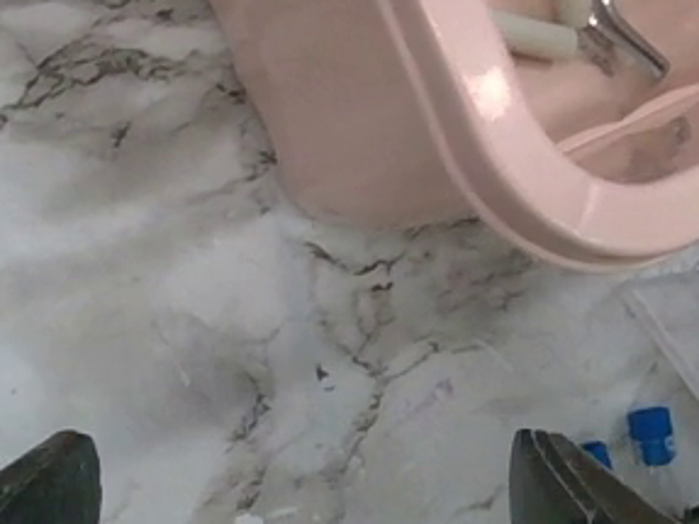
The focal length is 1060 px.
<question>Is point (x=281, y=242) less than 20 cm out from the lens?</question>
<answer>No</answer>
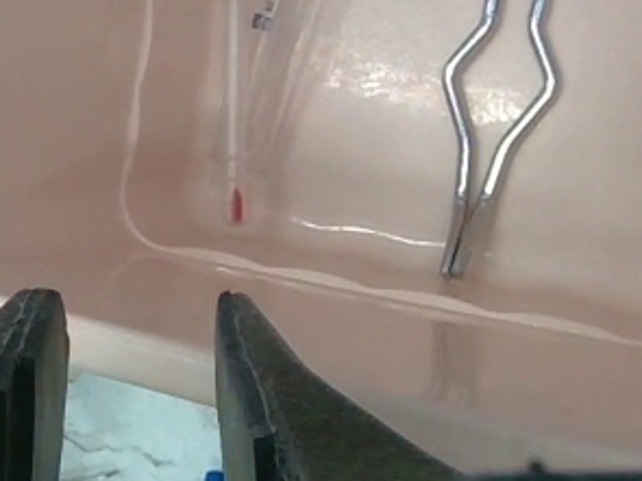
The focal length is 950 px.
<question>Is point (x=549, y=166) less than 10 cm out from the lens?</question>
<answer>No</answer>
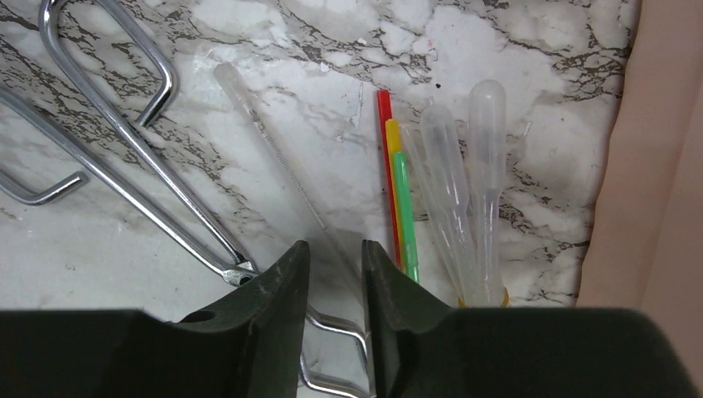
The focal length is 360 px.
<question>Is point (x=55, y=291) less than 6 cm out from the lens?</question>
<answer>No</answer>
